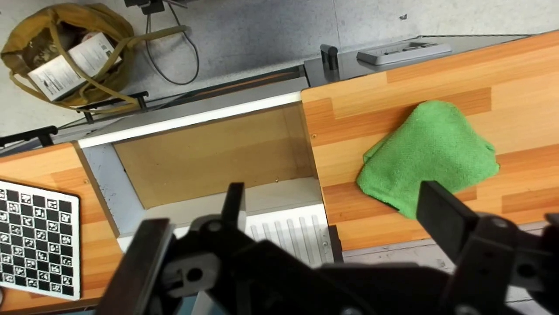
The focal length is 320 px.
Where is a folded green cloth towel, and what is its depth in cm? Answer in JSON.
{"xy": [430, 153], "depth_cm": 36.6}
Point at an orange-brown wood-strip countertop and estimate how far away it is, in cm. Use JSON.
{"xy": [524, 114], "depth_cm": 38.9}
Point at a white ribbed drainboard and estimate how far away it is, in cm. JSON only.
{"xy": [301, 236], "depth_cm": 47.5}
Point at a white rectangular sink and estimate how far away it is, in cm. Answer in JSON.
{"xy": [218, 153], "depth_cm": 53.7}
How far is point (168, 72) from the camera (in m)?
0.98
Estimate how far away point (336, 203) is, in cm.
45.0
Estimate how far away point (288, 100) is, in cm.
42.1
